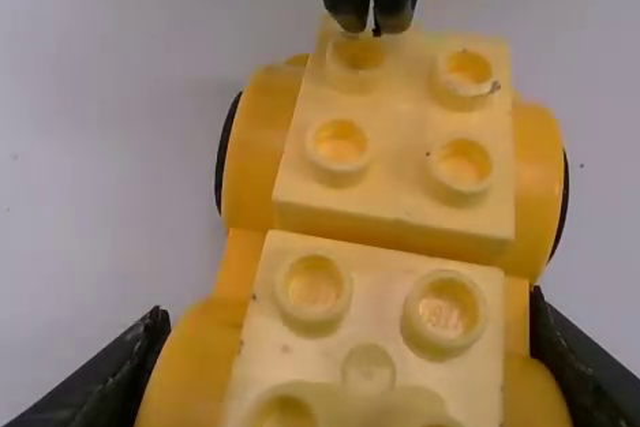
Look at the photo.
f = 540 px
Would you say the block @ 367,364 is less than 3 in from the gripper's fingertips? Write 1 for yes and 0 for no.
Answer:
1
